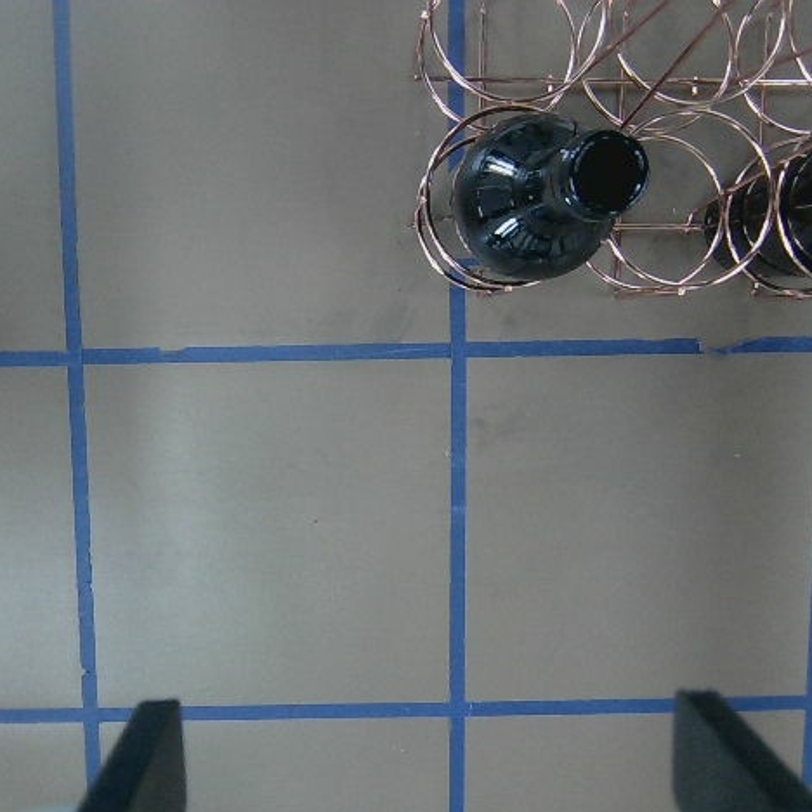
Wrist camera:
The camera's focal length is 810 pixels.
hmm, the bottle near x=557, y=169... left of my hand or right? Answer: right
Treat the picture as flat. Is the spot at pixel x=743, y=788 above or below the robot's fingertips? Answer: below
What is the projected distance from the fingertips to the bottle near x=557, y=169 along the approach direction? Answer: 118 mm
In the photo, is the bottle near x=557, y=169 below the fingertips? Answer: no
